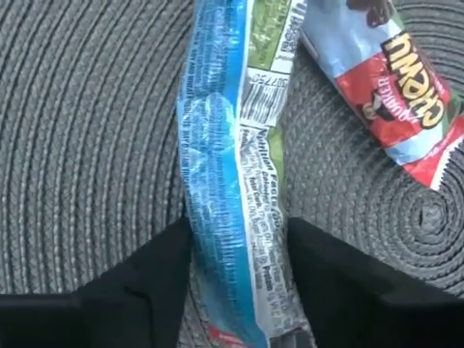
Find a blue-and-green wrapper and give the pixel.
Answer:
(234, 145)
